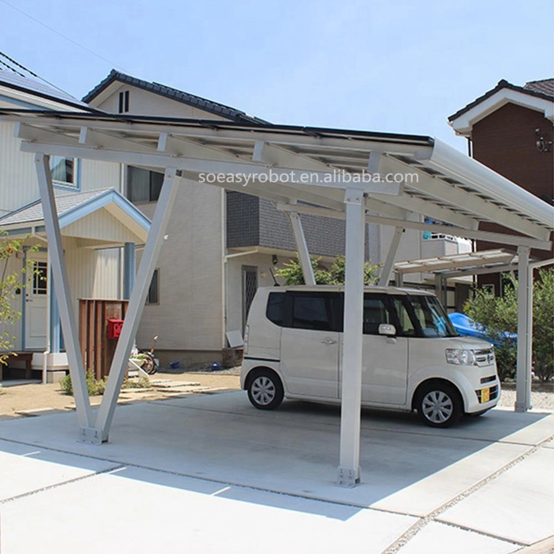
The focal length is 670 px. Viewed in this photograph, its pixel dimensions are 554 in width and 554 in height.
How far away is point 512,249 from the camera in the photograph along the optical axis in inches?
441

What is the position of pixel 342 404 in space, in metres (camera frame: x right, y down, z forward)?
(0.57, 1.11, 5.81)

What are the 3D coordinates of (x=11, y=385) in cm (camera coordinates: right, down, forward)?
(-507, 207, 1270)

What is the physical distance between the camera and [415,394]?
339 inches

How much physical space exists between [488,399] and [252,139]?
485 centimetres

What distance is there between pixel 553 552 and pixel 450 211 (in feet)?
18.9

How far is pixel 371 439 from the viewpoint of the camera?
7.80 m

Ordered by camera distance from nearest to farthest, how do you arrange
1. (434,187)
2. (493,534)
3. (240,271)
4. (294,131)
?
(493,534) → (294,131) → (434,187) → (240,271)

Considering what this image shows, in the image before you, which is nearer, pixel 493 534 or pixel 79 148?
pixel 493 534

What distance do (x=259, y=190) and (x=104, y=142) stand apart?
251cm

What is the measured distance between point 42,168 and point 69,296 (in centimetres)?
159

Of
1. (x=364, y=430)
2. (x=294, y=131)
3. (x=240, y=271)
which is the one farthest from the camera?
(x=240, y=271)

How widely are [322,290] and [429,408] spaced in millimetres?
2170

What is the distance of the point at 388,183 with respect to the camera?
234 inches

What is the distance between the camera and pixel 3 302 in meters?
11.9

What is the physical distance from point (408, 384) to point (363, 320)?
1.04m

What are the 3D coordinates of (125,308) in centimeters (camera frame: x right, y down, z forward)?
(-301, 62, 1322)

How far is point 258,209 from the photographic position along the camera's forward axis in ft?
57.8

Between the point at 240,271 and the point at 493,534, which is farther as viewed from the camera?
the point at 240,271

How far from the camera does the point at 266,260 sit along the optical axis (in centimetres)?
1917

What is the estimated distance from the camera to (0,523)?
184 inches

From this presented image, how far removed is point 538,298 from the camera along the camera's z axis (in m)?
13.5

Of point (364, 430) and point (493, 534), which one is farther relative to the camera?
point (364, 430)
